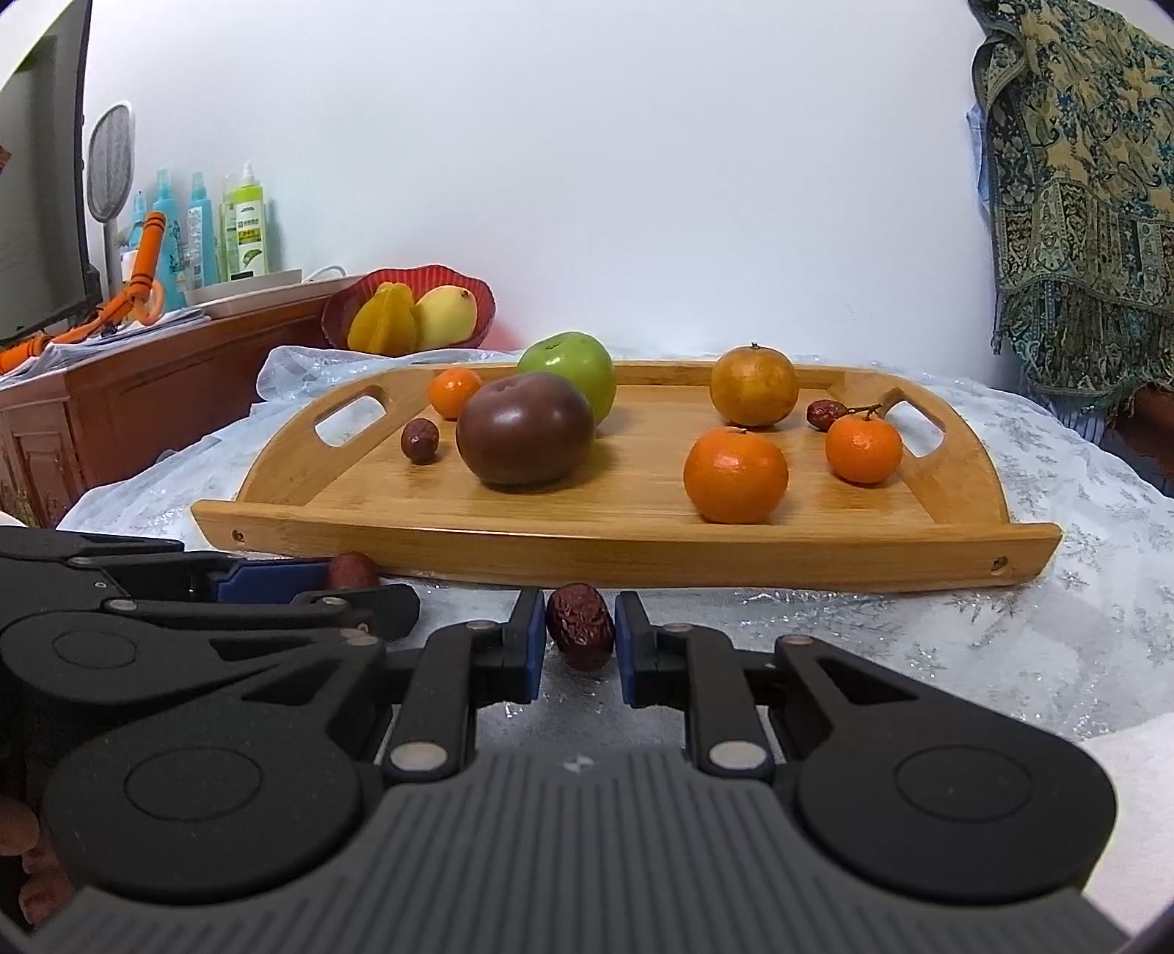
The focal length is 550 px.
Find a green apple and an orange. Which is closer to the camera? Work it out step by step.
Green apple: pixel (572, 356), depth ≈ 29.8 cm
Orange: pixel (735, 475), depth ≈ 20.6 cm
Comparison: 20.6 < 29.8
Closer to the camera: orange
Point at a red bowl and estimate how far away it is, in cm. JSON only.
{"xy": [340, 310], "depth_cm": 63.1}
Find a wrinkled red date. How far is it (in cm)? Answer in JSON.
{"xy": [580, 627], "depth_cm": 13.1}
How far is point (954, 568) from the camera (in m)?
0.17
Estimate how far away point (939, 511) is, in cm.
20.7
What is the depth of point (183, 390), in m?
0.44
